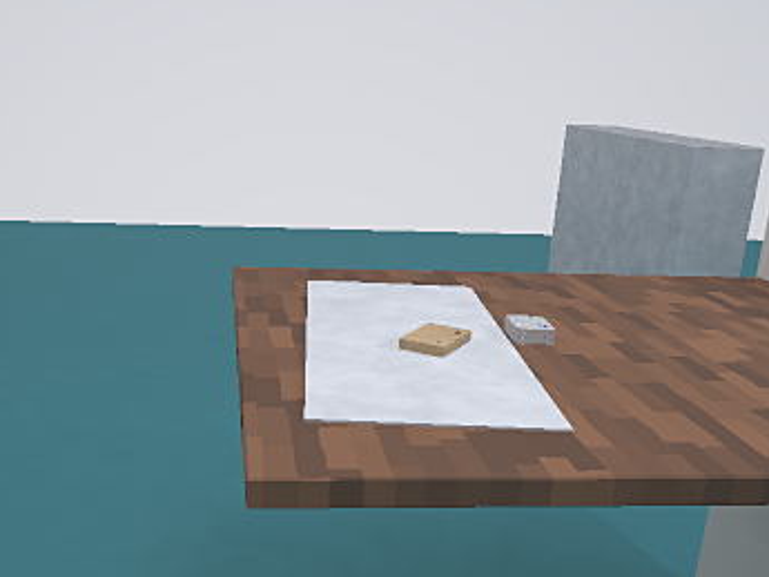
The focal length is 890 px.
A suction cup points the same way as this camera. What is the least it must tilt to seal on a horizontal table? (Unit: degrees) 77°.
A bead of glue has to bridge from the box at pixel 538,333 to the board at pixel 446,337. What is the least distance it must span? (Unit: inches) 2.1 inches.
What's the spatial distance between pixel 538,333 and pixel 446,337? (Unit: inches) 4.8 inches.
